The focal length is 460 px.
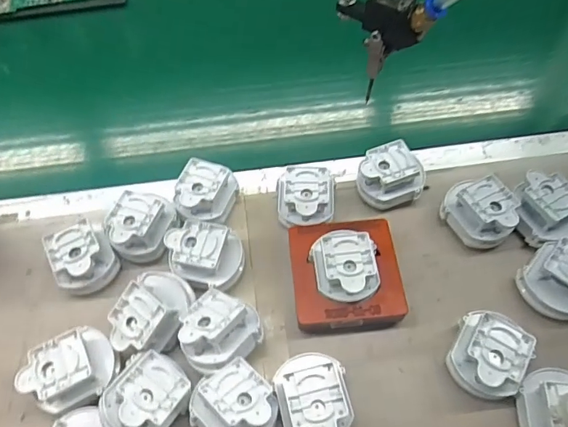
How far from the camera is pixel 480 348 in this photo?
371 mm

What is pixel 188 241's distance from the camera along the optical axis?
426 mm

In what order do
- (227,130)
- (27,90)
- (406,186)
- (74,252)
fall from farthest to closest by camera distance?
(227,130)
(27,90)
(406,186)
(74,252)

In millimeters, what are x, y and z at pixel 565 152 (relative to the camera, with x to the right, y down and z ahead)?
(313, -68, 508)

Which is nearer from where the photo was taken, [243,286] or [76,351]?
[76,351]

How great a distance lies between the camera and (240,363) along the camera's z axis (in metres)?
0.38

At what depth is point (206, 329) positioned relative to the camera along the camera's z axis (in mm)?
376

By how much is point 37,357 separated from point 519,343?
0.39 m

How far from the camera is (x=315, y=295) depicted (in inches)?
16.43

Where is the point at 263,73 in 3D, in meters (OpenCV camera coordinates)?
(-0.045, -0.315, 1.033)

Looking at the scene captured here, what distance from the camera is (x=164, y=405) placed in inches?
13.96

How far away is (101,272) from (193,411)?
16.1cm

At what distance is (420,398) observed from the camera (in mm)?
399

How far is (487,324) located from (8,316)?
44.0 centimetres

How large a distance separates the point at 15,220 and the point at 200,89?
2.226ft

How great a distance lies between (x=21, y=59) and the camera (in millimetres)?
824

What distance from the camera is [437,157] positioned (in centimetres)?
52.1

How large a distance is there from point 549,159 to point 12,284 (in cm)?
58.4

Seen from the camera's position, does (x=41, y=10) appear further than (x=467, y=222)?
Yes

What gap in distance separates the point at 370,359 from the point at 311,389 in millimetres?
80

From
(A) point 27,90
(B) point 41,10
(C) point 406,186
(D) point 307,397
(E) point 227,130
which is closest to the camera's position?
(D) point 307,397

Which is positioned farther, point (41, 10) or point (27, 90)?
point (27, 90)

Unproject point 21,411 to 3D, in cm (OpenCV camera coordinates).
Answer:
(-23.0, 17.3, 40.0)
